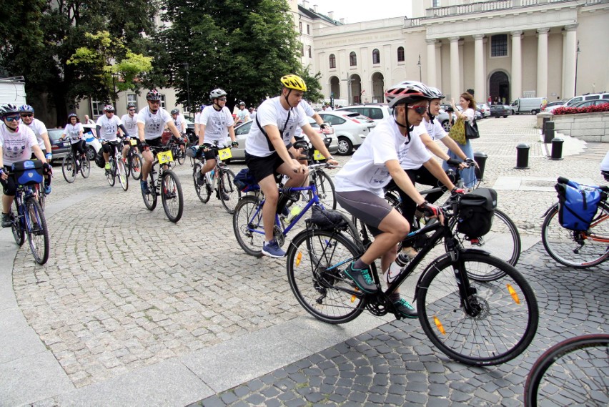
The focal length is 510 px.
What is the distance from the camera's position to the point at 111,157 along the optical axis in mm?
12836

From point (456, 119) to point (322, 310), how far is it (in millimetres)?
6700

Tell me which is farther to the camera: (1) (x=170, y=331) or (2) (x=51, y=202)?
(2) (x=51, y=202)

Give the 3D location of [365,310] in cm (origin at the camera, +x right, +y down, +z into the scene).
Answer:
(54, 94, 448)

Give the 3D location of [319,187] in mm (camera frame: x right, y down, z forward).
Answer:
(255, -274, 8875)

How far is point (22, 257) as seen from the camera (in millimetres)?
6488

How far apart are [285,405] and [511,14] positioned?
7095 centimetres

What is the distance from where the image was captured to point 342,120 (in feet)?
60.5

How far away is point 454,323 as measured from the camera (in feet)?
11.5

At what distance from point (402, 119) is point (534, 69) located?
235 ft

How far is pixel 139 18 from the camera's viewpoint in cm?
3638

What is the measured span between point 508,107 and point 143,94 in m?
34.9

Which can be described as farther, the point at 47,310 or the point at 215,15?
the point at 215,15

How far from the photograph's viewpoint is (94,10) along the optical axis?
34.0 m

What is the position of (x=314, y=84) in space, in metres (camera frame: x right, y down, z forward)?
(0.81, -9.96, 42.53)

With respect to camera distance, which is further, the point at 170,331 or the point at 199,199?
the point at 199,199

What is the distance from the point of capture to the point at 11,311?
184 inches

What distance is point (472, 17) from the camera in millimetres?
65875

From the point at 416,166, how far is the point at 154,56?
108 feet

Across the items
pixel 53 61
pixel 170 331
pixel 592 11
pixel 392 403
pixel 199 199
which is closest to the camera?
pixel 392 403

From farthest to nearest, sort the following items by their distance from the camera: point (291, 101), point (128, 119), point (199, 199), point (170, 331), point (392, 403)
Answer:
point (128, 119)
point (199, 199)
point (291, 101)
point (170, 331)
point (392, 403)

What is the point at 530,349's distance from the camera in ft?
12.0

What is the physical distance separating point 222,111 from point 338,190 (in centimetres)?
570
